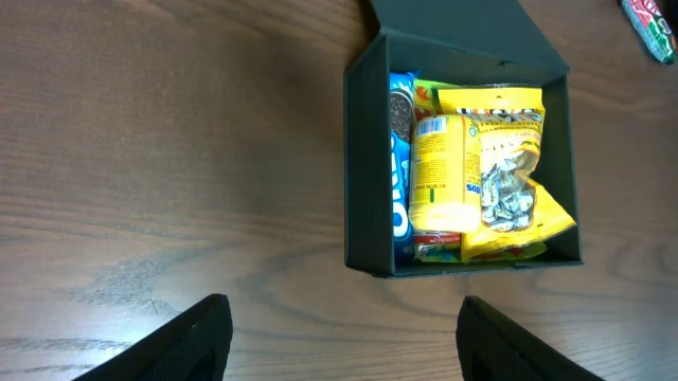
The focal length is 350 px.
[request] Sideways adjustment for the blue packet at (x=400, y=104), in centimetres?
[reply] I'd say 5.0 cm right.
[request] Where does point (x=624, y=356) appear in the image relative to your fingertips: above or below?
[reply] Point (x=624, y=356) appears below the fingertips in the image.
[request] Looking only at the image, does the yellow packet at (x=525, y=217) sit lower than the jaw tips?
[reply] No.
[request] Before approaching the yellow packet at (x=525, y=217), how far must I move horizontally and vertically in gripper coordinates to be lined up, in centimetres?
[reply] Shift 16.7 cm right and 8.6 cm down.
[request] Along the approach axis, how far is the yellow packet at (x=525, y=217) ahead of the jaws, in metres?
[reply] Estimated 0.198 m.
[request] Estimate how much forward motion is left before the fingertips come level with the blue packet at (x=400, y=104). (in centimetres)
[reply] About 22.7 cm along the axis.
